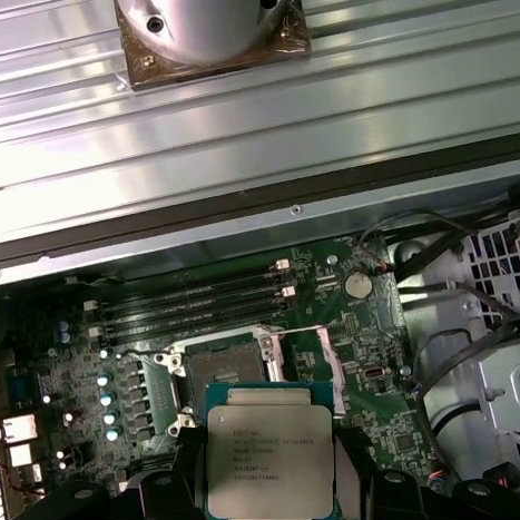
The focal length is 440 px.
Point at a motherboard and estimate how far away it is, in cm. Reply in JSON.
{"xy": [118, 355], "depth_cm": 33.8}
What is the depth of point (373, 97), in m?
0.36
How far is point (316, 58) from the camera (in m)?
0.37
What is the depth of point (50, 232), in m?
0.20
